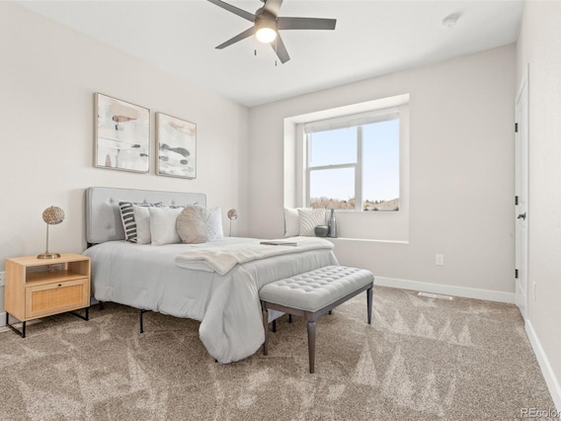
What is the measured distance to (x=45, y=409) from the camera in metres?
1.44

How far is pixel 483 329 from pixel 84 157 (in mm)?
3876

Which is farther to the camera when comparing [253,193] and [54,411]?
[253,193]

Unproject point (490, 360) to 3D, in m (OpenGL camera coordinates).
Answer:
(1.31, -0.94, -2.04)

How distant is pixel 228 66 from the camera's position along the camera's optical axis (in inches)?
151

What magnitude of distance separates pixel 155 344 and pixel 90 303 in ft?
3.78

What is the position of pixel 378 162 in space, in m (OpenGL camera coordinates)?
(1.41, 0.69, -4.62)

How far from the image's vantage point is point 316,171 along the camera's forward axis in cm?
519

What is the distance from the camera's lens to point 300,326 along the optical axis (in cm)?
257

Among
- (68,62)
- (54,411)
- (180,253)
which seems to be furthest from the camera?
(68,62)

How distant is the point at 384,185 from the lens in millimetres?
4572

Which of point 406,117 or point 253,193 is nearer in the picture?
point 406,117

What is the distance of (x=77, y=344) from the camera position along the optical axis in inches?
85.8

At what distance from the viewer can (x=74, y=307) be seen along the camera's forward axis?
2557mm

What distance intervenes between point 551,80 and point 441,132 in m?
1.98

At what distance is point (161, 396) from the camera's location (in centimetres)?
156

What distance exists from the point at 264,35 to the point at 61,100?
2.01 metres

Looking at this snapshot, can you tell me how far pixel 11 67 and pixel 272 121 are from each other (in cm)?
331

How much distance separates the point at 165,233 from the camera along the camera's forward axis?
3.01 meters

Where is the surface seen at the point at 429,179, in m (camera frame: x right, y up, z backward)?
(1.75, 0.37, -3.82)

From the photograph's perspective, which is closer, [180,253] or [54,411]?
[54,411]

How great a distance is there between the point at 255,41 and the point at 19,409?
3.40 m

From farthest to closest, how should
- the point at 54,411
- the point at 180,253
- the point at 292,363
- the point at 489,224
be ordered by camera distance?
the point at 489,224, the point at 180,253, the point at 292,363, the point at 54,411
